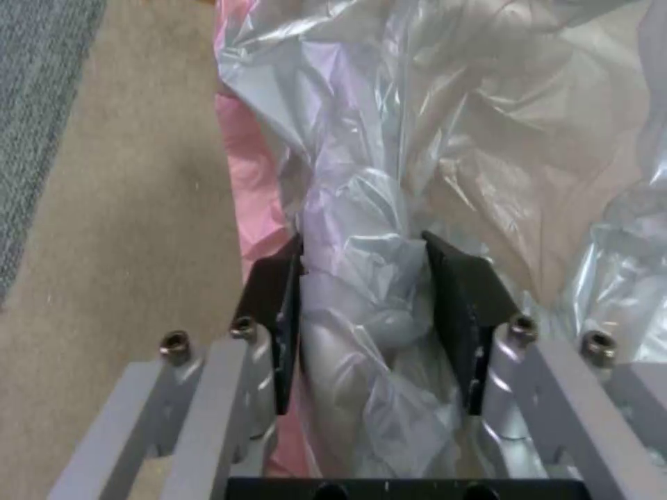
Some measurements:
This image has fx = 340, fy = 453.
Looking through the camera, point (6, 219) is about 0.327 meters away.
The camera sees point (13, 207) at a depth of 0.330 meters.
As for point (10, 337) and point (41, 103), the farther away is point (41, 103).
